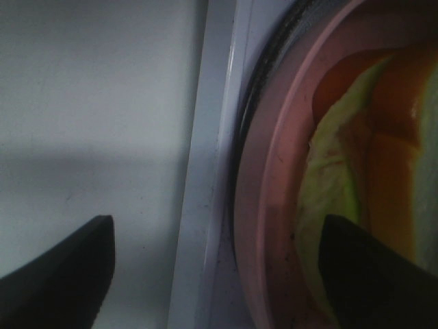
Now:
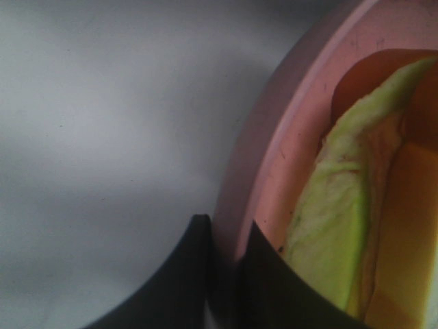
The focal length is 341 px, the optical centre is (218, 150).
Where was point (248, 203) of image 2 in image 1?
moved
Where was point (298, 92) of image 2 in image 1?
moved
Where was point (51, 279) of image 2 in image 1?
out of view
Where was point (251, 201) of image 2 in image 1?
moved
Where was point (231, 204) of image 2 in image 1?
moved
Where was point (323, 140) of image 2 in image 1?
moved
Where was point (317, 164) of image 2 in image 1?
moved
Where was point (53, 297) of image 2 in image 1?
out of view
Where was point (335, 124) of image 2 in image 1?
moved
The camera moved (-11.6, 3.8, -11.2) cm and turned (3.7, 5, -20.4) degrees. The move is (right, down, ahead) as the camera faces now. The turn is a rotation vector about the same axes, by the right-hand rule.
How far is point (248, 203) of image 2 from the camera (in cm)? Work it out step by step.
Match in image 1: it moved, so can't triangulate
Depth by eye: about 8.8 cm
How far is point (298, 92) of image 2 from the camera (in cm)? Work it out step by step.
Match in image 1: it moved, so can't triangulate
Depth by eye: about 9.1 cm
